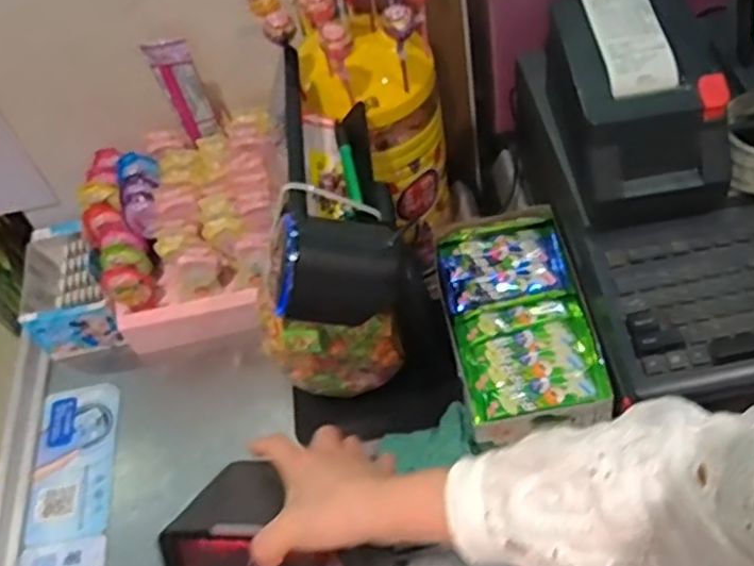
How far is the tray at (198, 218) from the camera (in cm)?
75.4
